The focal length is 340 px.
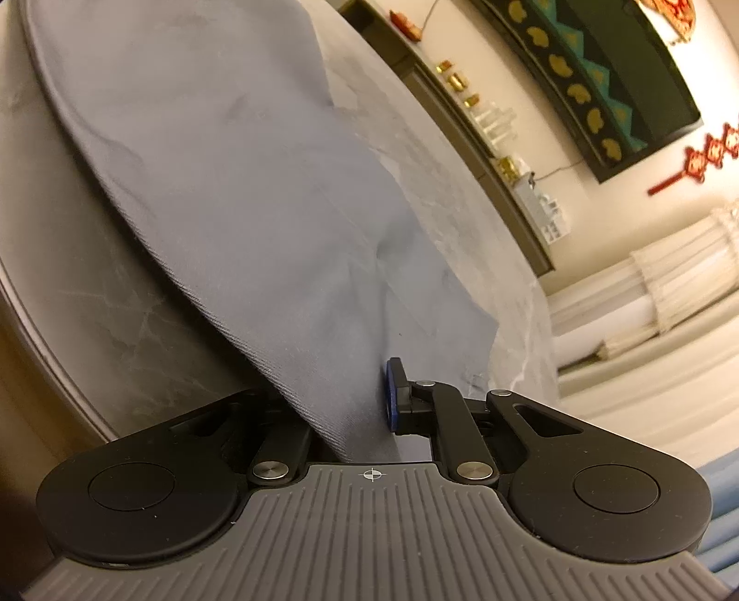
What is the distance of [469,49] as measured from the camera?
1426 mm

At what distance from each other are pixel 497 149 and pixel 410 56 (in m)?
0.657

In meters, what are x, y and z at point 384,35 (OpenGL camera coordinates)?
(0.071, 1.364, -1.400)

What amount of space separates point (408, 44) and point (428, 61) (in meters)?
0.179

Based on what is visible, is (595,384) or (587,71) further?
(595,384)

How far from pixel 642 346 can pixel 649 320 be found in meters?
0.152

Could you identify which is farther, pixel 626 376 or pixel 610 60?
pixel 626 376

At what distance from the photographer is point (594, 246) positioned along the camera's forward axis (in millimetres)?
1756

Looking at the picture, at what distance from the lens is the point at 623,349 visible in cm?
155.7

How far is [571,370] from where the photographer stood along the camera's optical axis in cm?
180.5

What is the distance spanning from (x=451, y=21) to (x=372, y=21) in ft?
1.396

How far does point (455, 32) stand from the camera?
1393 millimetres

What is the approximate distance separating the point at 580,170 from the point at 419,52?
3.548 feet

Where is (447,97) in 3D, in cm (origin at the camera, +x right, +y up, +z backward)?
(35.9, 94.4, -138.0)

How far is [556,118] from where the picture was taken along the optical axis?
147.0 cm

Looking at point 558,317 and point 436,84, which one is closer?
point 436,84

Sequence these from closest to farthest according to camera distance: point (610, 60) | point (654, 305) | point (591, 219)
point (610, 60), point (654, 305), point (591, 219)

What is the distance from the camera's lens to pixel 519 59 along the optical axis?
1351 mm

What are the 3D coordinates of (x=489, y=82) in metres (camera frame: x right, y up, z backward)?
(0.634, 1.161, -1.496)

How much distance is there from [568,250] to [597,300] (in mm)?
390

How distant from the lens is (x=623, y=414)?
52.16 inches

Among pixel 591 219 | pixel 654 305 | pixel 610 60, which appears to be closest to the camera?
pixel 610 60

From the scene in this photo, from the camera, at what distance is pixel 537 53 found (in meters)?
1.250
